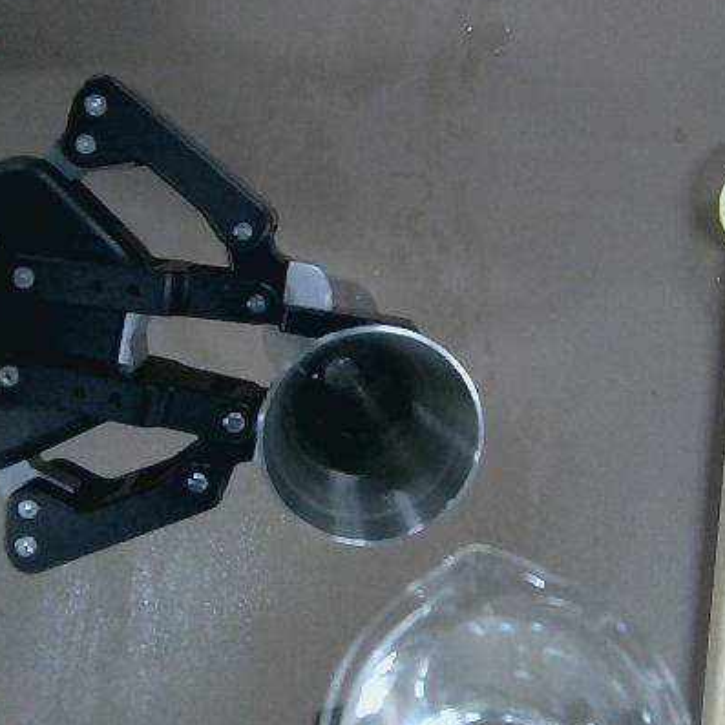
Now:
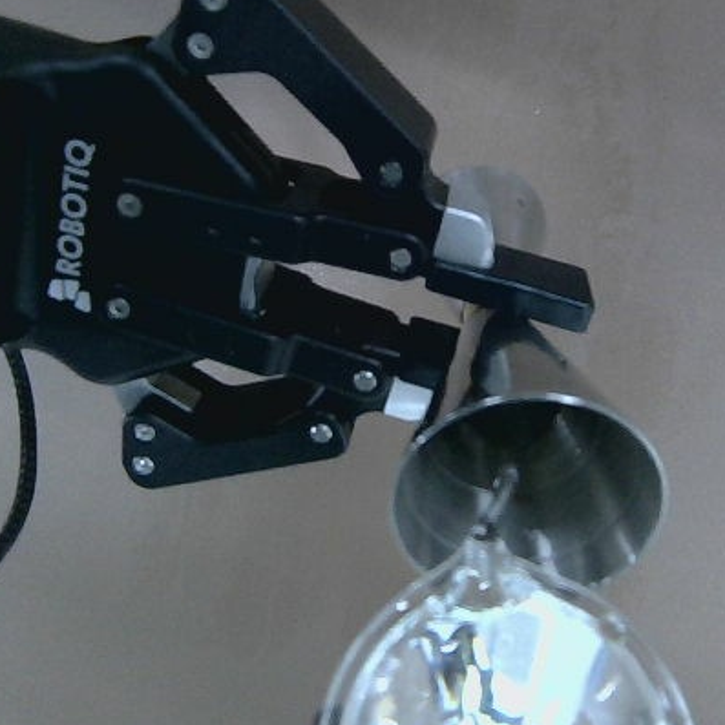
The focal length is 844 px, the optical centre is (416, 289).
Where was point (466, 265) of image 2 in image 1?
[312, 308]
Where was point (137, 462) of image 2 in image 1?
[21, 545]
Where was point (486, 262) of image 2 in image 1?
[328, 303]
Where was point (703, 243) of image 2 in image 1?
[533, 366]
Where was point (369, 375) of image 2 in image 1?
[238, 416]
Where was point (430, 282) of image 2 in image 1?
[283, 326]
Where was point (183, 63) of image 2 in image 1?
[72, 159]
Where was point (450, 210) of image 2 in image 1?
[293, 263]
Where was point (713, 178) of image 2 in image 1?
[530, 309]
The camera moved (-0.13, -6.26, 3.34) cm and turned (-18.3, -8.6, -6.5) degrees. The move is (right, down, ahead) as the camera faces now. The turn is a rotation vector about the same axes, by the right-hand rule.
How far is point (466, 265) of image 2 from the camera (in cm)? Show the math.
Same point in image 1: (312, 308)
Lens distortion: small
Without the rotation = (312, 308) rotated by (18.3, 8.6, 6.5) degrees = (452, 26)
Disparity in y = 26 - 265 = -239 px
Pixels from centre = 26 - 289 = -263 px
Depth = (focal length * move down - pixels from centre * move ahead) / disparity = (844 * (-6.26) - (-263) * 3.34) / (-239) = (-5283.44 - (-878.42)) / (-239) = -4405.02 / (-239) = 18.4 cm
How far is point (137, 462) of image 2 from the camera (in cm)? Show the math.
Same point in image 1: (21, 545)
Lens distortion: small
Without the rotation = (21, 545) rotated by (18.3, 8.6, 6.5) degrees = (168, 227)
Disparity in y = 227 - 462 = -235 px
Pixels from centre = 227 - 289 = -62 px
Depth = (focal length * move down - pixels from centre * move ahead) / disparity = (844 * (-6.26) - (-62) * 3.34) / (-235) = (-5283.44 - (-207.08)) / (-235) = -5076.36 / (-235) = 21.6 cm
